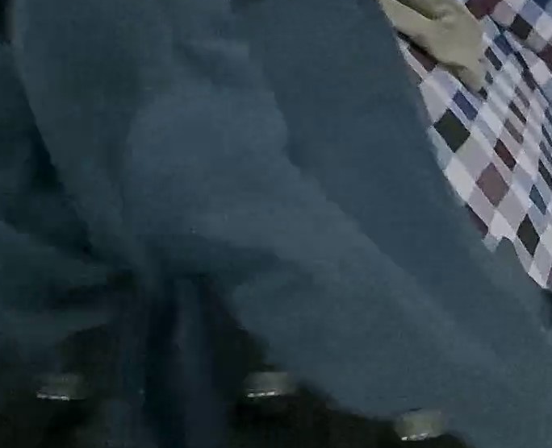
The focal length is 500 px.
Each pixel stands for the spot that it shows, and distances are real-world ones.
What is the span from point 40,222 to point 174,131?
41 millimetres

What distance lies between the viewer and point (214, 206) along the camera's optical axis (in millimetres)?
119

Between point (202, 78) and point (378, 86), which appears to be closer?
point (202, 78)

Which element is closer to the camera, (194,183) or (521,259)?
(194,183)

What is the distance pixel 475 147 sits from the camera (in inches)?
13.25

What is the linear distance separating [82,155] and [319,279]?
2.60 inches

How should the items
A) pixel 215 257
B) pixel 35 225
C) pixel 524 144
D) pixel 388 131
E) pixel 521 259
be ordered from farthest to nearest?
1. pixel 524 144
2. pixel 521 259
3. pixel 388 131
4. pixel 215 257
5. pixel 35 225

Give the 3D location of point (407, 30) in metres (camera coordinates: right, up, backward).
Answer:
(0.104, 0.139, -0.344)

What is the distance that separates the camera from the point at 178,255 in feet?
0.373

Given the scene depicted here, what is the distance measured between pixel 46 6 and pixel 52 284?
0.205ft

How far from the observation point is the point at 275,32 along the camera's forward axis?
174 millimetres

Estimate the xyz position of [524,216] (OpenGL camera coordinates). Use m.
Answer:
(0.188, 0.000, -0.341)

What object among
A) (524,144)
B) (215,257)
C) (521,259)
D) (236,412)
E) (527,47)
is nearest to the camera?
(236,412)

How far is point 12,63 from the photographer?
94 millimetres

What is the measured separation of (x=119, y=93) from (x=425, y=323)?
105mm

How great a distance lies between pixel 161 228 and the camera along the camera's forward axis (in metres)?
0.112

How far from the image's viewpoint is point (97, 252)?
0.103 metres

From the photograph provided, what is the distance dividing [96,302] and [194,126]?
0.053m

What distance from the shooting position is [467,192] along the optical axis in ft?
1.018

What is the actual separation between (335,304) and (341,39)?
0.372 feet

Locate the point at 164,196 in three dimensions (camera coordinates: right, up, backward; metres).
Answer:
(-0.026, 0.006, -0.114)

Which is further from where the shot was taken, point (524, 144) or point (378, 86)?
point (524, 144)

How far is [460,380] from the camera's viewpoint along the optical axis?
14.0 cm
